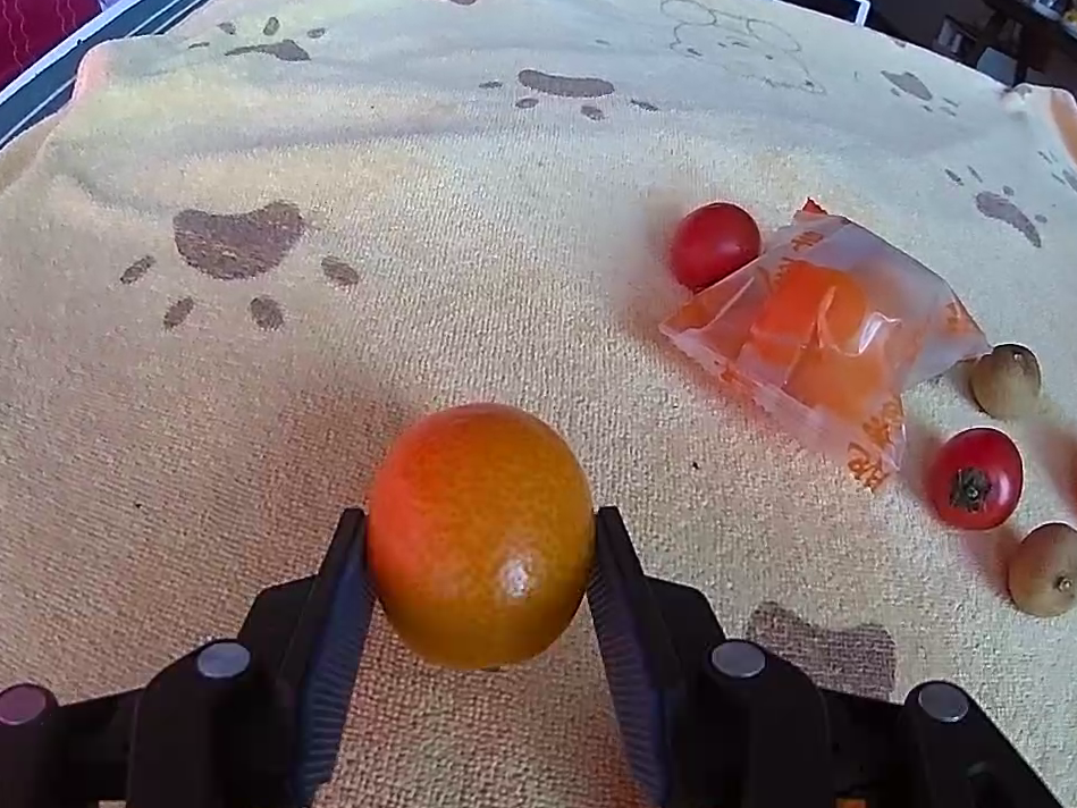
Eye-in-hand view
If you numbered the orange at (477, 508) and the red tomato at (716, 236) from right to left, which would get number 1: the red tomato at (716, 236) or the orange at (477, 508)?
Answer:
the red tomato
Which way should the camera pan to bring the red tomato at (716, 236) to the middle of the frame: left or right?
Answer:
right
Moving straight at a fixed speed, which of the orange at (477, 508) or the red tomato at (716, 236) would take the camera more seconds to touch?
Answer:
the red tomato
